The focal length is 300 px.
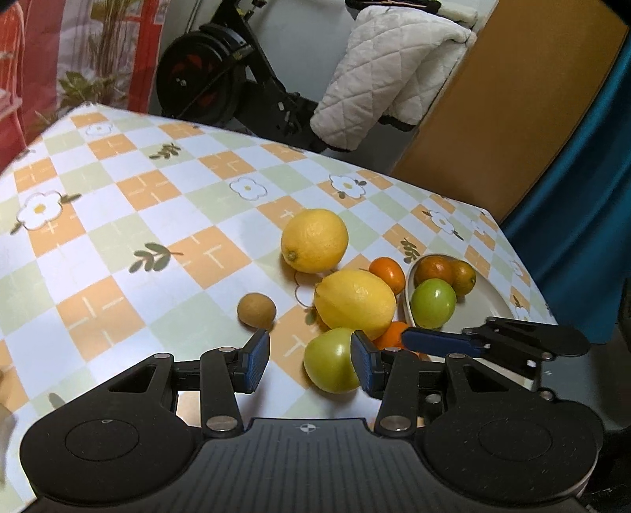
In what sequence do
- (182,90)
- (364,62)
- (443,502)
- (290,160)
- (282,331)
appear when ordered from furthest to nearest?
(182,90), (364,62), (290,160), (282,331), (443,502)

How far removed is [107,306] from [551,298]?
2.659ft

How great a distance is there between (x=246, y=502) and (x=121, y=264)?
0.23 meters

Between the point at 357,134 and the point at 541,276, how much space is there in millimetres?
632

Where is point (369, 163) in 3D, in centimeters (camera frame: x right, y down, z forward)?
(26.2, -45.0, 120.7)

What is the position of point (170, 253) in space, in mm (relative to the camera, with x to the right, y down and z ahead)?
(-118, -12, 233)

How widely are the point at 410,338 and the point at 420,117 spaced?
29.23 inches

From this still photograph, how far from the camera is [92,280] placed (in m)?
0.19

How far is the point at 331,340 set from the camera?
0.19m

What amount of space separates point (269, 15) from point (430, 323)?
1384 mm

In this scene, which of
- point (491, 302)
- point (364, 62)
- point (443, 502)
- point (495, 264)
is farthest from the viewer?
point (364, 62)

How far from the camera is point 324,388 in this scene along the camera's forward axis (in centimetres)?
18.7

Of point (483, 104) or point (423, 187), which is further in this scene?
point (423, 187)

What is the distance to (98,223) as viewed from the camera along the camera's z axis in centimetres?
21.8

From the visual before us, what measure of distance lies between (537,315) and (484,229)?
0.21m

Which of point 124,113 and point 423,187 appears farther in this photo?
point 423,187

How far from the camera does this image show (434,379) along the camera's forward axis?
96mm

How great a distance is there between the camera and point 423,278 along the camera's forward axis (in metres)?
0.30

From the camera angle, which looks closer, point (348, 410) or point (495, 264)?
point (348, 410)

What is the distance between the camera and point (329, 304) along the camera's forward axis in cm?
22.1

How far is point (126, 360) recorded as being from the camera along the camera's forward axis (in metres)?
0.17

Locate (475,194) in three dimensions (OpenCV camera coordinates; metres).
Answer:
(0.419, -0.183, 0.644)

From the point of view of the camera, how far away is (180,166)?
1.016ft
